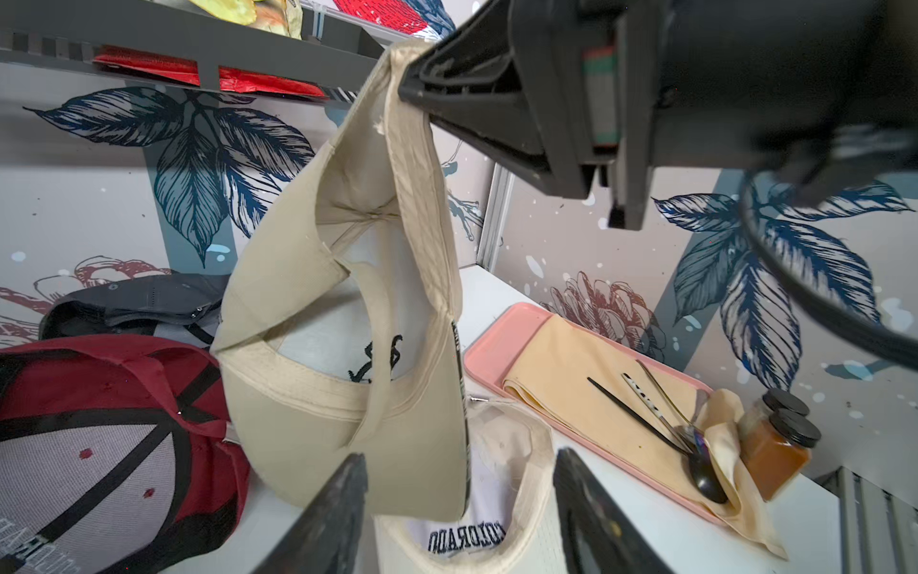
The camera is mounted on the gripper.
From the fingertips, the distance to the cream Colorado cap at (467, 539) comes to 27.7 cm.
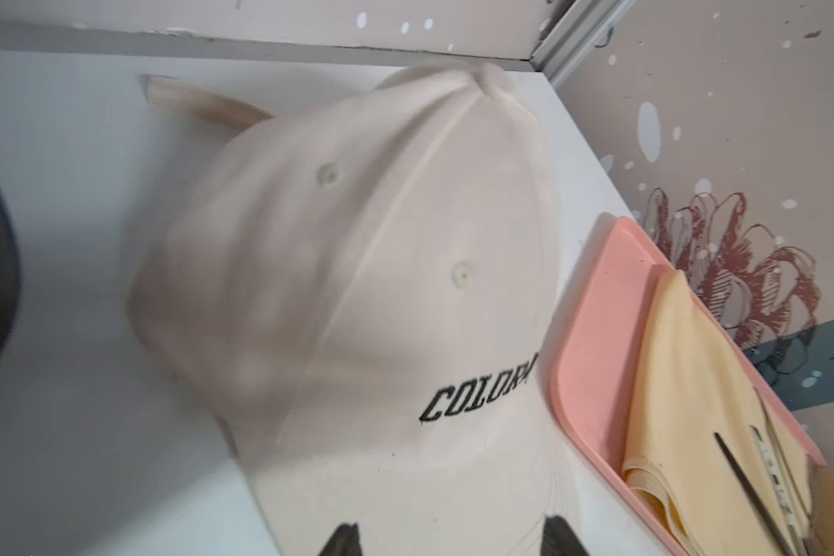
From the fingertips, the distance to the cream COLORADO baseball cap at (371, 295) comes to 6.4 cm.
